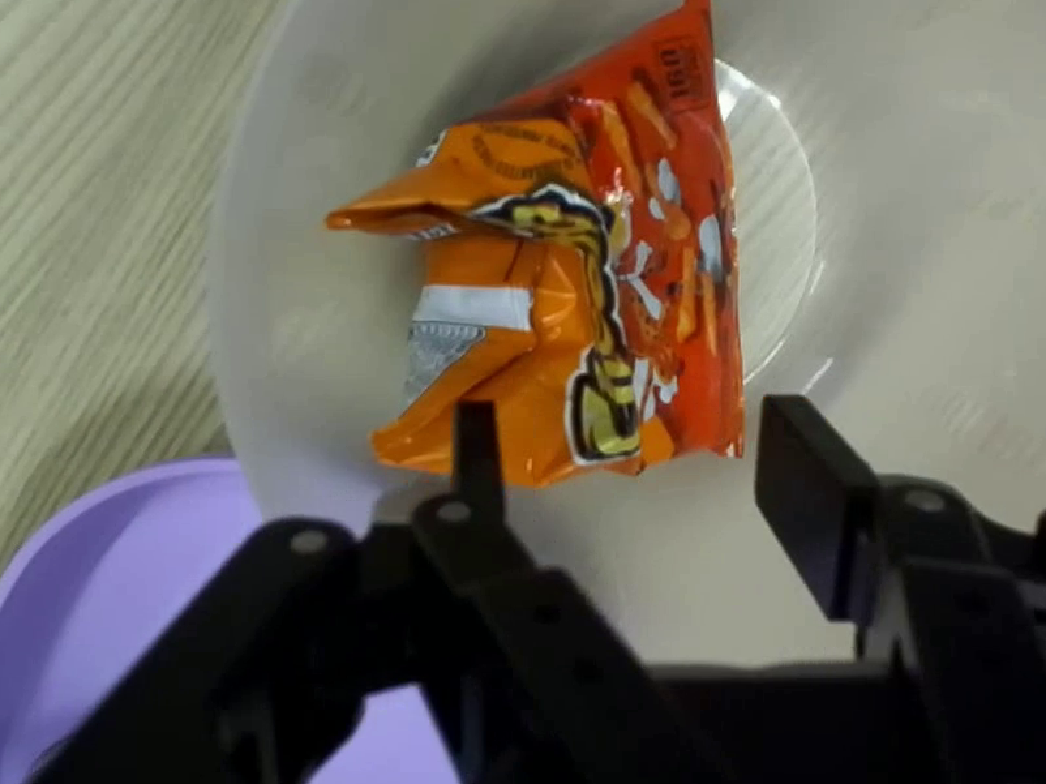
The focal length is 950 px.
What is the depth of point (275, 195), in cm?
17.9
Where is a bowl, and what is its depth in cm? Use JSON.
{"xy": [1024, 288], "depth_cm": 24.0}
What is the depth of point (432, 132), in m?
0.237
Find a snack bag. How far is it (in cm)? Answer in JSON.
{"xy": [574, 275], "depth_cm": 20.8}
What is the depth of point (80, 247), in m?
0.247
